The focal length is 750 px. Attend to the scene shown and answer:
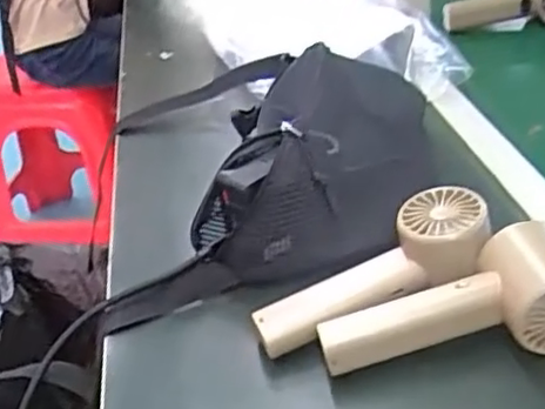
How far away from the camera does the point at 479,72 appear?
2.905 feet

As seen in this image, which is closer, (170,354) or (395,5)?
(170,354)

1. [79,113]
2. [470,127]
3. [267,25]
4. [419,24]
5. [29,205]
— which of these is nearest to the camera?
[470,127]

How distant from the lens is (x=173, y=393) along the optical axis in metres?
0.460

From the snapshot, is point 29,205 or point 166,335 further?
point 29,205

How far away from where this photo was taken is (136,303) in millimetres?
519

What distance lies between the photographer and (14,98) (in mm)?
1618

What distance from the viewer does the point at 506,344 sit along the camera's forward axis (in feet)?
1.444

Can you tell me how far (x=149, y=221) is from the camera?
82.9 cm

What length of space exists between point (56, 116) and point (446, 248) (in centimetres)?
131.1

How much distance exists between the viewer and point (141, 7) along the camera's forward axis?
1.075 metres

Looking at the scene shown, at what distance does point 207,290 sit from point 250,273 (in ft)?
0.106

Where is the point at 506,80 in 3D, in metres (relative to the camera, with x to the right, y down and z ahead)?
(0.280, -0.148, 0.893)

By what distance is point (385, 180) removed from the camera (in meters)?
0.542

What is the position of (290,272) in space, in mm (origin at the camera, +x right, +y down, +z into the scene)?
(13, 46, 516)

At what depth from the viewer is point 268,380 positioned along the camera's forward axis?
45.7cm

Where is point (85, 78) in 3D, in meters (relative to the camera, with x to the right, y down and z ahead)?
(-0.380, -0.256, 1.535)

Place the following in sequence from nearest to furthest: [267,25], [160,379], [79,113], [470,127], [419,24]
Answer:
1. [160,379]
2. [470,127]
3. [419,24]
4. [267,25]
5. [79,113]

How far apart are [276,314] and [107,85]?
1.172 meters

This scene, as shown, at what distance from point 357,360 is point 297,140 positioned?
0.172 meters

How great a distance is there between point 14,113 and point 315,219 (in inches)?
50.52

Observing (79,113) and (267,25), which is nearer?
(267,25)

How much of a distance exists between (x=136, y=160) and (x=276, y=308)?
0.384 m
